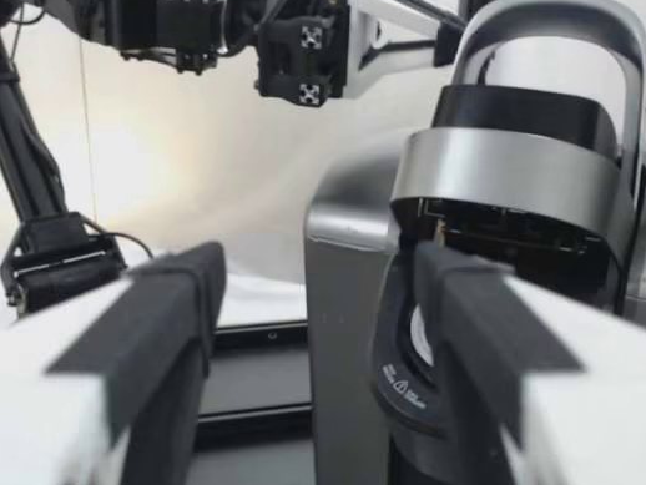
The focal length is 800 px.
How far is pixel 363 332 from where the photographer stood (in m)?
0.451

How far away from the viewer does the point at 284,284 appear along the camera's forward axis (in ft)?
3.404

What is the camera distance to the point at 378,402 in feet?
1.137

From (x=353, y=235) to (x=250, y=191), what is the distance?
605 millimetres

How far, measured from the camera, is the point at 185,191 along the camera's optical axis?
1033 mm

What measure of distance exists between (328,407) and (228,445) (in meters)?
0.252

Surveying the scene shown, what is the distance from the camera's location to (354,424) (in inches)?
18.81

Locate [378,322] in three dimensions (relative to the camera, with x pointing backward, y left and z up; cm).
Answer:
(-35.9, -2.5, -3.6)

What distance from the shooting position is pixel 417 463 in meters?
0.373

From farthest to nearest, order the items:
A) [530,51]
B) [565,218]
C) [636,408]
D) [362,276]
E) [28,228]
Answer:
[530,51], [28,228], [362,276], [565,218], [636,408]

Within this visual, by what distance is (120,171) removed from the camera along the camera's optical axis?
1.032 m

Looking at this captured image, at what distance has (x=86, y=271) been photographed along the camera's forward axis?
0.671m

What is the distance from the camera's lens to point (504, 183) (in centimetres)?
32.2

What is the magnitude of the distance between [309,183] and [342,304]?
570 millimetres

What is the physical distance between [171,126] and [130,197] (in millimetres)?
115

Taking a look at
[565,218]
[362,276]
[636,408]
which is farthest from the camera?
[362,276]

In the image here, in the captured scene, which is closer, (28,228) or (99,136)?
(28,228)

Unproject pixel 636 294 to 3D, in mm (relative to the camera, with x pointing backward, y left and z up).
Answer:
(-382, -150, -25)

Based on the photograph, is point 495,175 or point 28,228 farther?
point 28,228

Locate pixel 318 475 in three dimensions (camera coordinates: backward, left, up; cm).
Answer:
(-51.0, 0.3, -15.1)

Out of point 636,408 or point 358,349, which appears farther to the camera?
point 358,349

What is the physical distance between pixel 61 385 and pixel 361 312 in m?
0.380
